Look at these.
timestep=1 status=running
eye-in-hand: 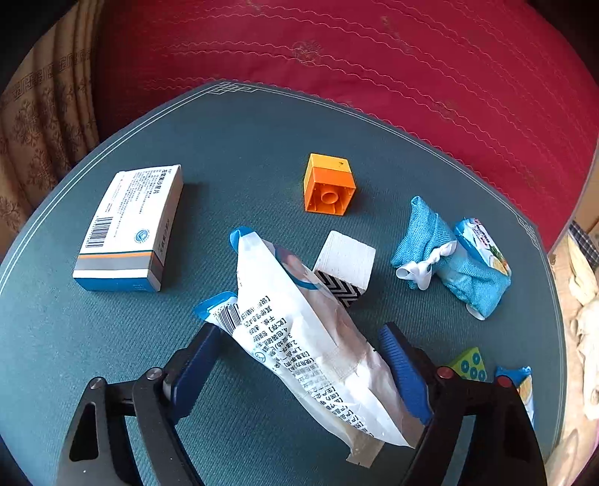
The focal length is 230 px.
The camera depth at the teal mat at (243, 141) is 0.218 meters.
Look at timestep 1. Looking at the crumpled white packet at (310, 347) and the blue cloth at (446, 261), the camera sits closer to the crumpled white packet.
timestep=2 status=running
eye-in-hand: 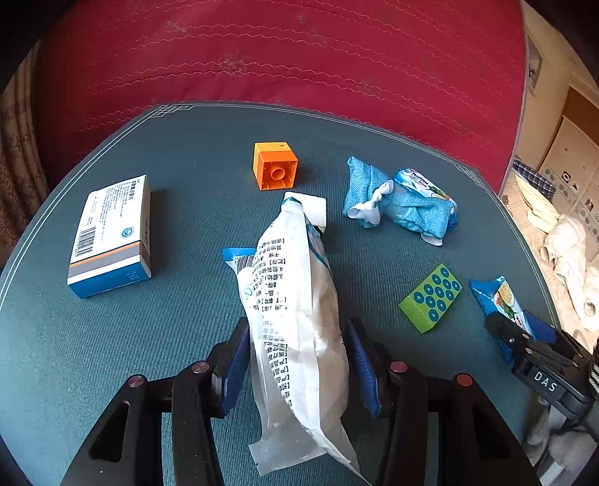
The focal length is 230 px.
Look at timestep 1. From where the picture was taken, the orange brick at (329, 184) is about 0.157 meters away.
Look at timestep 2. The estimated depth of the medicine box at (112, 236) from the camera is 0.120 meters.
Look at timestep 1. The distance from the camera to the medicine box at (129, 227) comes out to 0.118 meters.
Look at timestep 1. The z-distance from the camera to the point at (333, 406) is 0.076 meters.
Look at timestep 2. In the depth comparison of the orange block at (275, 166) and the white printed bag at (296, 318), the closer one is the white printed bag.
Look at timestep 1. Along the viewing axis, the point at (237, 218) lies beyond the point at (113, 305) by 0.052 meters.
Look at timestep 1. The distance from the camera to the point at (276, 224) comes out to 0.167 meters.
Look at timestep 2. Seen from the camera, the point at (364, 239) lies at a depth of 0.189 meters.
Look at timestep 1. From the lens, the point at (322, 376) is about 0.079 meters away.
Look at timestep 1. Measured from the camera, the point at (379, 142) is 0.277 meters away.
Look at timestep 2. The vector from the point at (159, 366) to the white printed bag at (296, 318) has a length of 0.086 meters.
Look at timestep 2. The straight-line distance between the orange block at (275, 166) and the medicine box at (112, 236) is 0.143 meters.
